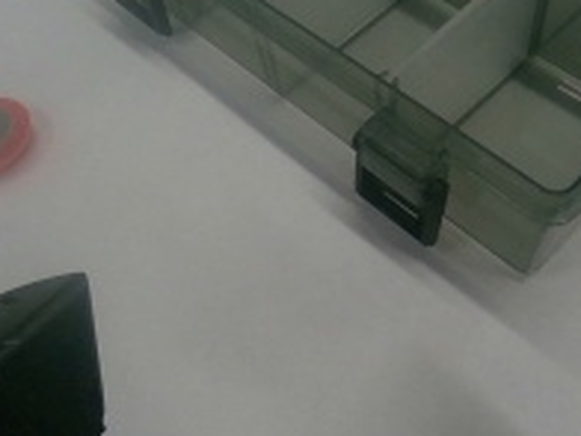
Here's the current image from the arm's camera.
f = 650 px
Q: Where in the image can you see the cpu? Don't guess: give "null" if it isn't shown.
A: null
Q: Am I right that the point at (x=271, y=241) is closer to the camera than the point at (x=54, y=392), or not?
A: No.
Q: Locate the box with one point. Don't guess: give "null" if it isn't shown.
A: (x=466, y=51)
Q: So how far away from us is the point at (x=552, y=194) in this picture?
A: Around 12.6 cm.
